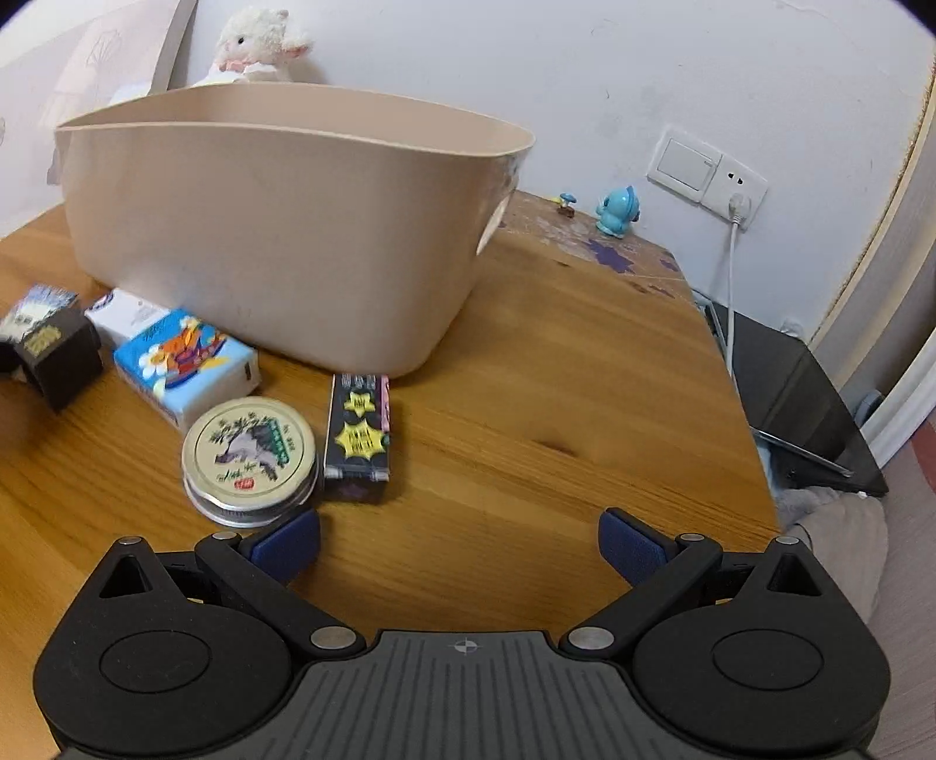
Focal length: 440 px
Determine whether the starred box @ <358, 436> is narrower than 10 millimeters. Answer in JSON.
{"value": false}
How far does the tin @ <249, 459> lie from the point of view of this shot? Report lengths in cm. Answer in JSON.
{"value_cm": 14.5}
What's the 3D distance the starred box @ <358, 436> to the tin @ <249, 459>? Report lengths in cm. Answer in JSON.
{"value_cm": 4.3}
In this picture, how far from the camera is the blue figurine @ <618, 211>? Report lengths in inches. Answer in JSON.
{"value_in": 19.2}
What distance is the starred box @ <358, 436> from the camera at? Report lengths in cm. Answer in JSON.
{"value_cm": 16.3}
